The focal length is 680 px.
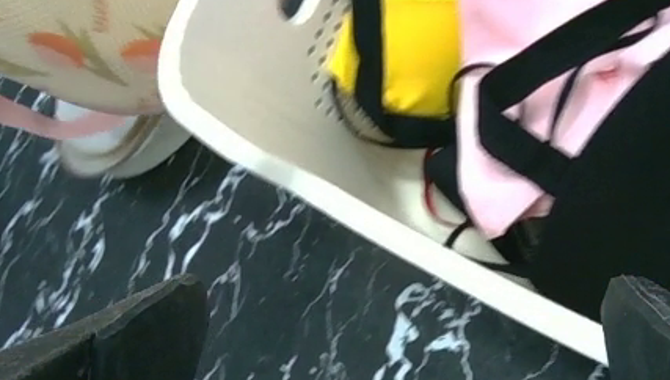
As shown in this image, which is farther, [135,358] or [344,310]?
[344,310]

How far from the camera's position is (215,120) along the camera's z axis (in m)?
0.28

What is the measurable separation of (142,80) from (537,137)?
25.7 centimetres

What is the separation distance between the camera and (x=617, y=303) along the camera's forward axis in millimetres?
132

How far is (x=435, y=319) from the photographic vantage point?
40.8 cm

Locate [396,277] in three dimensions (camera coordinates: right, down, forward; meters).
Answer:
(0.040, 0.056, 0.433)

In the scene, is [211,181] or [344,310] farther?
[211,181]

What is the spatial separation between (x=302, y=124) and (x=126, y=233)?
0.29 m

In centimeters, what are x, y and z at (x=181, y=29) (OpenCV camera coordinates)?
(-6.4, -6.9, 30.8)

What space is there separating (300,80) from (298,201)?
0.508 ft

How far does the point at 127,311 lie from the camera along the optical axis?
119mm

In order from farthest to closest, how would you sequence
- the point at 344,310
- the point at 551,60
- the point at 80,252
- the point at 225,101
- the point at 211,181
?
1. the point at 80,252
2. the point at 211,181
3. the point at 344,310
4. the point at 225,101
5. the point at 551,60

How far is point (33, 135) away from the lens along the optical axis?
70.2cm

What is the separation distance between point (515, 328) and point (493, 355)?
0.066ft

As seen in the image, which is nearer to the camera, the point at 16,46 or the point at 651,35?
the point at 651,35

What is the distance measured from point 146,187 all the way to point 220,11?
30.1 centimetres

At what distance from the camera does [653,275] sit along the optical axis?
0.24m

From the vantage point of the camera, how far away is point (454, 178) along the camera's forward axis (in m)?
0.39

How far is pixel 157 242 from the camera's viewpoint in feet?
1.84

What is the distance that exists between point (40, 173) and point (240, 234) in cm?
26.1

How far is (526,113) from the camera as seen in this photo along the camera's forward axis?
287 millimetres

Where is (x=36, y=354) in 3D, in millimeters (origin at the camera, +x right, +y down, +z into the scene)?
(-41, 23, 100)

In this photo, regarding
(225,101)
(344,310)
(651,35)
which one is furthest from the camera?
(344,310)
